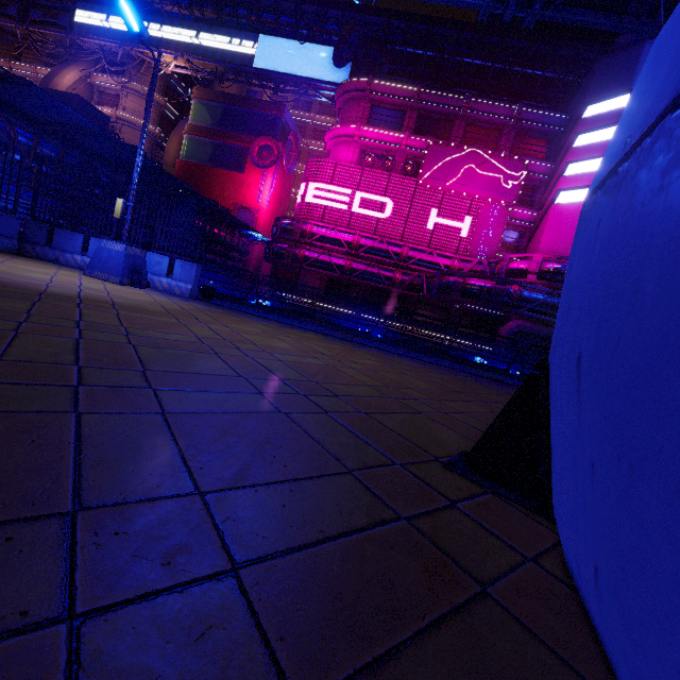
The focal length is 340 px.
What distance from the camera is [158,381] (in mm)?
2695

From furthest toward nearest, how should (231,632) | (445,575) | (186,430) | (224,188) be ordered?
(224,188)
(186,430)
(445,575)
(231,632)

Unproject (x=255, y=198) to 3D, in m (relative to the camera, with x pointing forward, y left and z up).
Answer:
(45.84, 11.39, 19.13)

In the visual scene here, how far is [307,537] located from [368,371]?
4235mm

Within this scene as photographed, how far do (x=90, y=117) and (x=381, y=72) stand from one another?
102 ft

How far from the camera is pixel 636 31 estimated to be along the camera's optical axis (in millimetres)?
7527

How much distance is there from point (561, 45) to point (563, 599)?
175ft

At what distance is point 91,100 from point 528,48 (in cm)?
6023

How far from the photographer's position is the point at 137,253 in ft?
29.7

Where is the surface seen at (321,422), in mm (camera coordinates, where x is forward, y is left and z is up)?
(2742, 150, -664)

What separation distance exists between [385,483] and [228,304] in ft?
37.6

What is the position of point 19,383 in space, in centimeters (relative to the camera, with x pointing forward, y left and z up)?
(208, 196, -26)

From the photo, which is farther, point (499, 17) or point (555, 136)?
point (499, 17)

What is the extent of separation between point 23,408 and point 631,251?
2.75 metres

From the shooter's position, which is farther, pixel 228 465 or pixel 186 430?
pixel 186 430

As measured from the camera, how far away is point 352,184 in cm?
3516

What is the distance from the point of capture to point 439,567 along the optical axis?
143cm

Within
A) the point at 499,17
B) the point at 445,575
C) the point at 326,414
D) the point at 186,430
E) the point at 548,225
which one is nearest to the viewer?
the point at 445,575

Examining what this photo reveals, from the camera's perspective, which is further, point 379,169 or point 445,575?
point 379,169

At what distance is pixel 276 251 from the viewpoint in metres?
35.9

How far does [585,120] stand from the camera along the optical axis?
29891 millimetres

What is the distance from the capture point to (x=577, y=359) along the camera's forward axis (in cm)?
130

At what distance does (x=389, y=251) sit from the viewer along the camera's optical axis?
3394 centimetres
